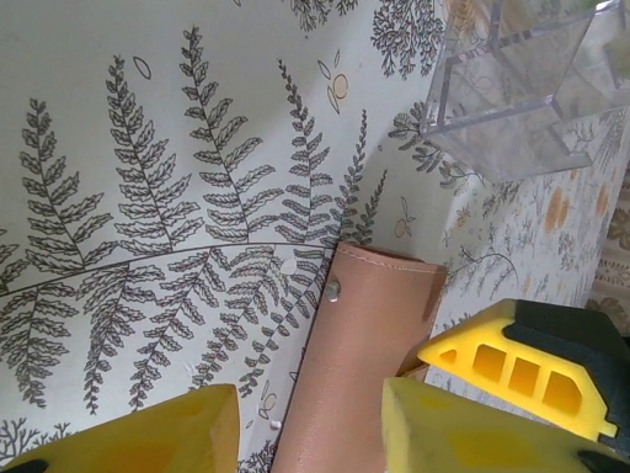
Operator: Compute the depth of the card holder at pixel (362, 363) in camera coordinates.
a) 22 in
b) 12 in
c) 6 in
Robot: c
Operator: Compute the depth of pixel (249, 444) in camera coordinates.
a) 6 in
b) 3 in
Robot: a
Operator: Compute the depth of pixel (35, 281) in camera coordinates.
a) 6 in
b) 1 in
c) 2 in
d) 4 in
Robot: d
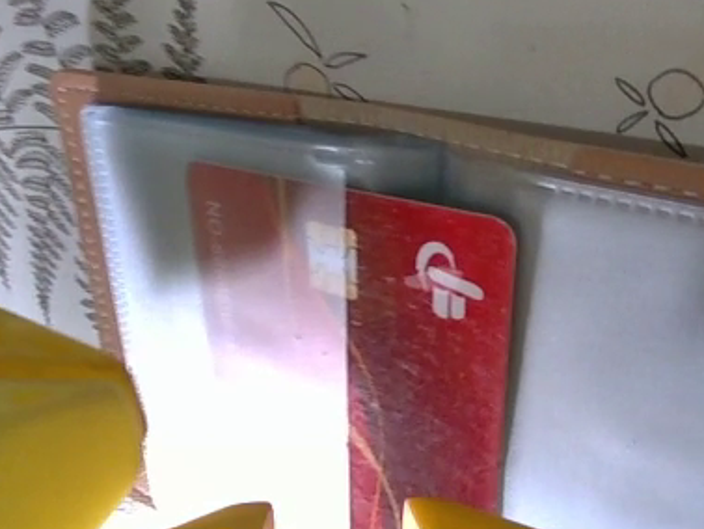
Operator: Compute the depth of the red credit card at pixel (429, 371) in camera coordinates.
a) 4 in
b) 2 in
Robot: a
Operator: Compute the depth of pixel (606, 464) in camera coordinates. I need it in inches. No need to be exact.
Robot: 4 in
Operator: Compute the depth of pixel (28, 28) in camera coordinates.
a) 6 in
b) 3 in
c) 12 in
Robot: a
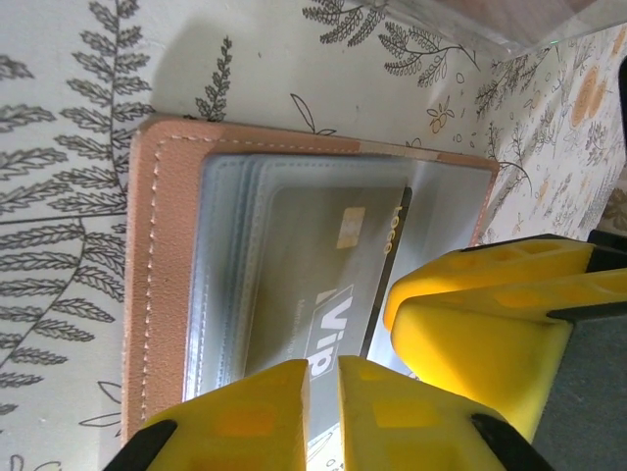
Operator: Compute the depth of pixel (228, 127) in camera coordinates.
a) 5 in
b) 2 in
c) 3 in
d) 9 in
Robot: c
Operator: Compute the depth of the dark credit card at pixel (323, 265) in camera coordinates.
a) 7 in
b) 11 in
c) 18 in
d) 4 in
Robot: d
Operator: Compute the depth of pixel (611, 396) in camera coordinates.
a) 5 in
b) 3 in
c) 2 in
d) 1 in
Robot: b
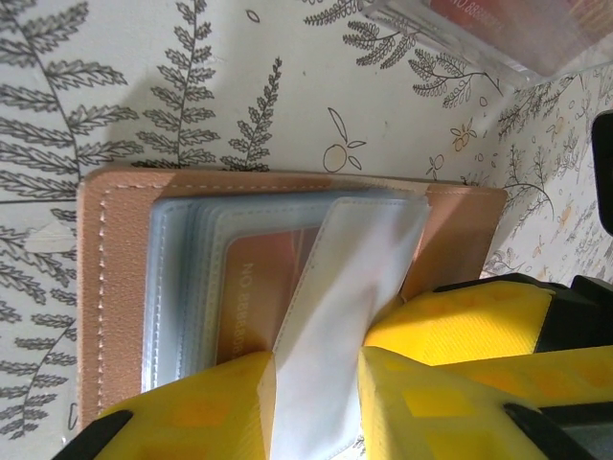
Operator: Compute the depth of pixel (176, 232) in camera coordinates.
a) 2 in
b) 4 in
c) 3 in
Robot: c
Operator: Compute the depth of pixel (435, 285) in camera coordinates.
a) 6 in
b) 10 in
Robot: a
Operator: Compute the depth of pixel (247, 221) in camera coordinates. I need it in inches. No need to be exact.
Robot: 3 in
